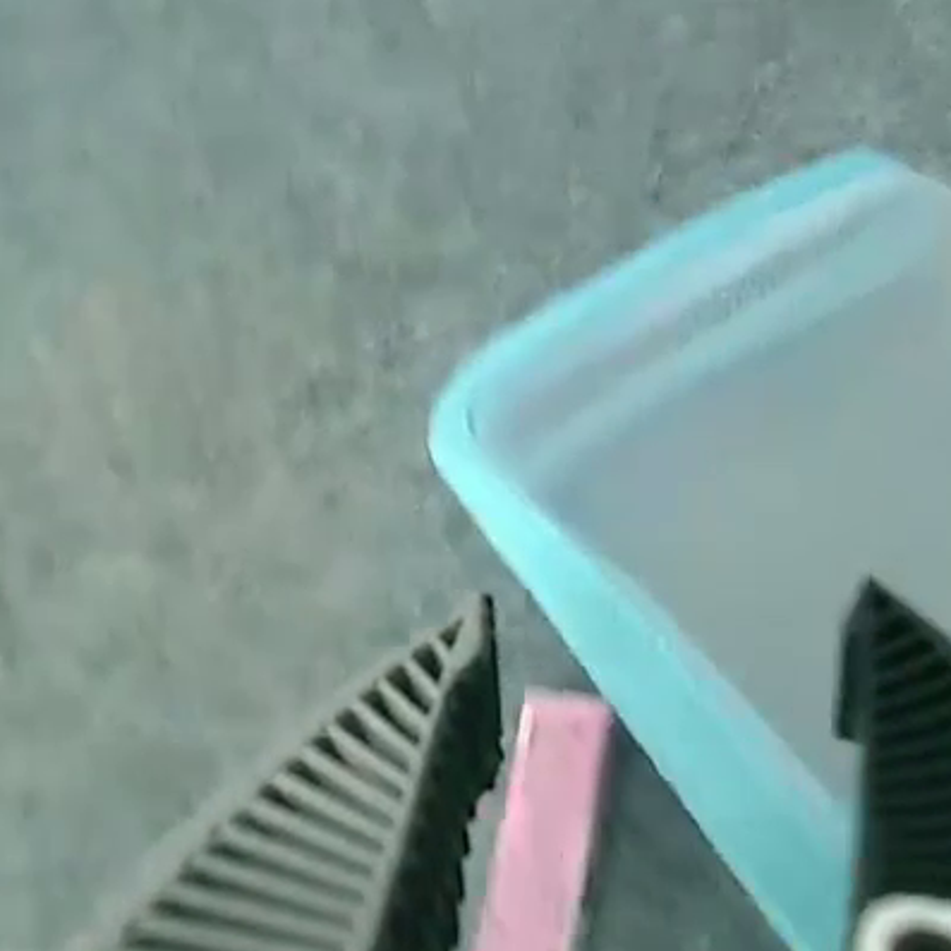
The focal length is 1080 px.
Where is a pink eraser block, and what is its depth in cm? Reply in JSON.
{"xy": [540, 858], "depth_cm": 18.6}
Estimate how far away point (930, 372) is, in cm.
23.2
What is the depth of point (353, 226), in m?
0.26
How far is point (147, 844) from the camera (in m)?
0.21
